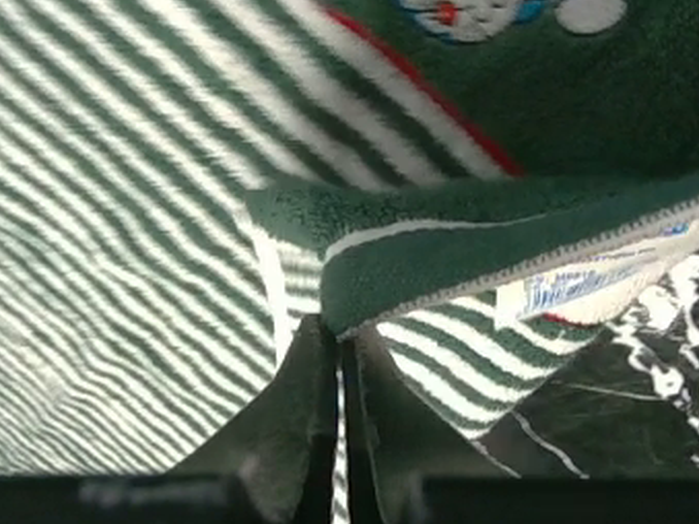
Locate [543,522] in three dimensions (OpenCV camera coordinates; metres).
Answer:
(0.008, 0.011, 0.033)

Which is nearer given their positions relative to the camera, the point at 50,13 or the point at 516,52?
the point at 516,52

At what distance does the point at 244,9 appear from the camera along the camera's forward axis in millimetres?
205

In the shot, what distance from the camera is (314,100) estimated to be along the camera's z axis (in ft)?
0.698

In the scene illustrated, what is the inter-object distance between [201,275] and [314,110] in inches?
4.05

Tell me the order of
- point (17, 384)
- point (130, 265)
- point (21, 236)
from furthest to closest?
point (17, 384) → point (21, 236) → point (130, 265)

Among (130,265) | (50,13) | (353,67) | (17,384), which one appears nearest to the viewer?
(353,67)

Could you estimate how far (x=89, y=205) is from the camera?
302 millimetres

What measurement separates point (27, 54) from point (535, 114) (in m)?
0.169

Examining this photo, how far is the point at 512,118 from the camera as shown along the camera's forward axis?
187 millimetres

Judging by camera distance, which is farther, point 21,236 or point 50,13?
point 21,236

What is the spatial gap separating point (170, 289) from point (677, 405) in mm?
185

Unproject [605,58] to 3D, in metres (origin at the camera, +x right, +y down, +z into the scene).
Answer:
(0.053, -0.042, 0.166)

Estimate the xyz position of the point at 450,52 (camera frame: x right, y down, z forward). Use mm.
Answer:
(23, -48, 183)

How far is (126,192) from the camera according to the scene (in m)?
0.283

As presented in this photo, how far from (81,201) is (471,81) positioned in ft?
0.573

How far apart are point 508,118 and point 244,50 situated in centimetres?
7.3

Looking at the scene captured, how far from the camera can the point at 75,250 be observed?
32.9 centimetres

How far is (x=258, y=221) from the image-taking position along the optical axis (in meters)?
0.251

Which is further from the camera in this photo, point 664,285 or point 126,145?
point 126,145

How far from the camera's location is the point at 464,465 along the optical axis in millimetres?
82

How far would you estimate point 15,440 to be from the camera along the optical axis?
1.762 feet
